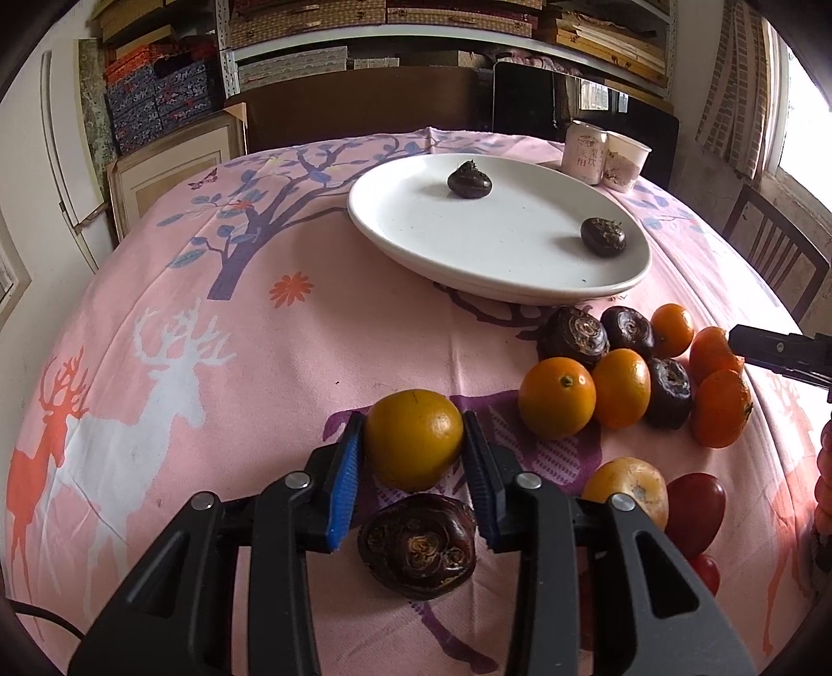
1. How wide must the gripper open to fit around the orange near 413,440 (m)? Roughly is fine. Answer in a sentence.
The real width of the orange near 413,440 is roughly 0.03 m.
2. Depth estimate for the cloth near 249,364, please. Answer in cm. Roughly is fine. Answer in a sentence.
The depth of the cloth near 249,364 is 17 cm.
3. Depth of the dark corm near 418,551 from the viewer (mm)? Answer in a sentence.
The distance from the camera to the dark corm near 418,551 is 91 mm.
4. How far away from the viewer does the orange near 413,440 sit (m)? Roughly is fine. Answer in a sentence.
The depth of the orange near 413,440 is 0.10 m.
